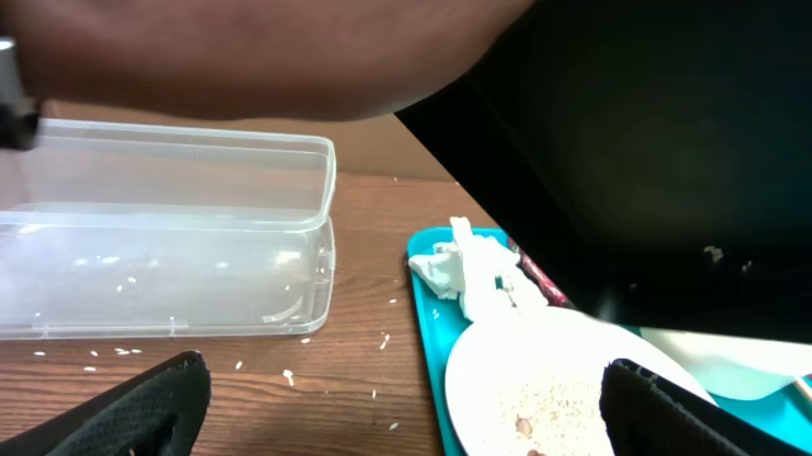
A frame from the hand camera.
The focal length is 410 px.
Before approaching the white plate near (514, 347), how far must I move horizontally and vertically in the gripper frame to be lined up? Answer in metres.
Move the gripper 0.082 m to the right and 0.148 m down.
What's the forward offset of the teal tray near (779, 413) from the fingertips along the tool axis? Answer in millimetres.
About 146 mm.
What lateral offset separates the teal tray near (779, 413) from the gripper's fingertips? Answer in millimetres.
My estimate is 281 mm to the right.
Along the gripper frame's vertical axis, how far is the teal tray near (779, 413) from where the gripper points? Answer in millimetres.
The up/down offset of the teal tray near (779, 413) from the tool axis, in the gripper's frame, is 188 mm down.
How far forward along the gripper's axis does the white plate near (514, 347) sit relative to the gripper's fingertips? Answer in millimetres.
The white plate near (514, 347): 172 mm.
